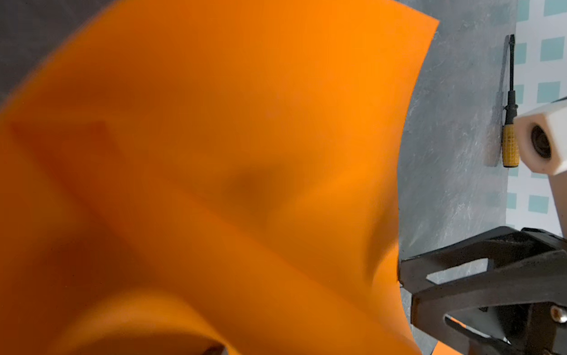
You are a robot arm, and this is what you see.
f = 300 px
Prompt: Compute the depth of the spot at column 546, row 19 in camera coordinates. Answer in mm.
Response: About 410 millimetres

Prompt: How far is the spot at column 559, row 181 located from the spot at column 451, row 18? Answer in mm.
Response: About 134 millimetres

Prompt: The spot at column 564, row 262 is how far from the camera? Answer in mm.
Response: About 115 millimetres

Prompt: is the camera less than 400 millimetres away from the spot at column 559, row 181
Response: Yep

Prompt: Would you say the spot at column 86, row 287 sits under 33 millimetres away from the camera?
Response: Nope

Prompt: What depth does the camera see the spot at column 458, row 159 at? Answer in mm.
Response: About 250 millimetres

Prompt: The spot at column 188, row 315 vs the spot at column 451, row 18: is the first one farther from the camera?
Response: Nope

